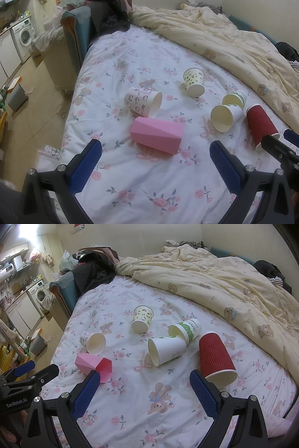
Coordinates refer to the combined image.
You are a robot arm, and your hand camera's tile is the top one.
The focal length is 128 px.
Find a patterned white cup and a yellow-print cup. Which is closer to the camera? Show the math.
Patterned white cup: pixel (142, 103), depth ≈ 27.2 cm
Yellow-print cup: pixel (194, 81), depth ≈ 34.9 cm
Compare the depths: 27.2 < 34.9
Closer: patterned white cup
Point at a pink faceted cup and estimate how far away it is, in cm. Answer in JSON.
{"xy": [158, 137], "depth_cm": 22.7}
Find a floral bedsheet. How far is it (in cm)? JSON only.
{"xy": [134, 188], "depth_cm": 19.4}
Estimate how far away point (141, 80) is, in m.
0.400
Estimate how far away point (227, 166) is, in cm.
7.4
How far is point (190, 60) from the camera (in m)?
0.528
